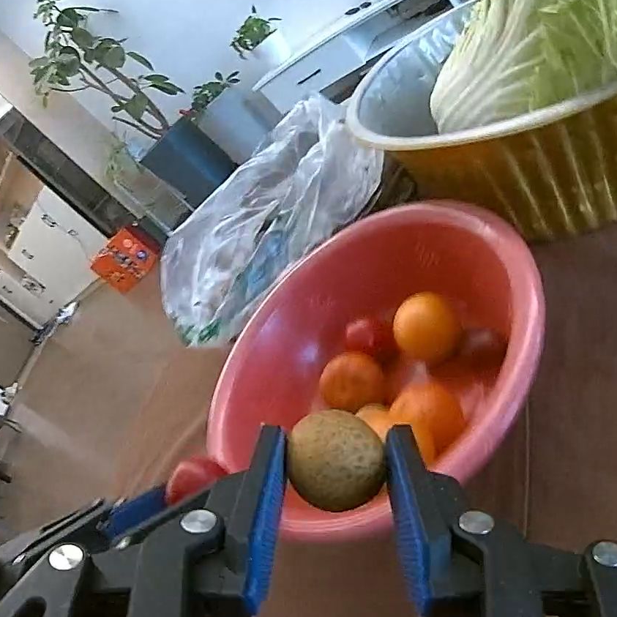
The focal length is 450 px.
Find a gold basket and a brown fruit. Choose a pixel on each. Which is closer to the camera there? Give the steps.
Gold basket: at (569, 167), depth ≈ 19.7 cm
Brown fruit: at (337, 472), depth ≈ 11.0 cm
Comparison: 11.0 < 19.7
Answer: brown fruit
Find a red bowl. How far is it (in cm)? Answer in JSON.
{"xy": [454, 250], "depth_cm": 23.5}
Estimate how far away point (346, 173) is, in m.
0.30
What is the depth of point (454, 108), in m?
0.23
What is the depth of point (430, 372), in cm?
24.6
